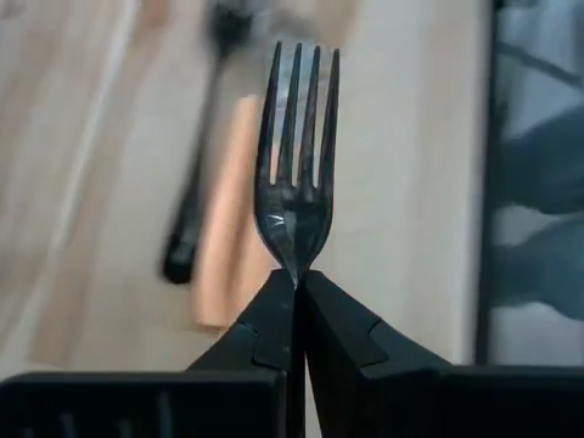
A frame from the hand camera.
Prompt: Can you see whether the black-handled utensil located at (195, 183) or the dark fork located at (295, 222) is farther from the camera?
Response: The black-handled utensil

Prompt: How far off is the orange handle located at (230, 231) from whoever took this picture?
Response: 7.2 inches

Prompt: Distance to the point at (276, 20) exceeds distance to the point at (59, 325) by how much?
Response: 3.0 inches

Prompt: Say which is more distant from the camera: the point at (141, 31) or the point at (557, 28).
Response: The point at (557, 28)

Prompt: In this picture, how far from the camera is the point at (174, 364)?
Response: 6.9 inches

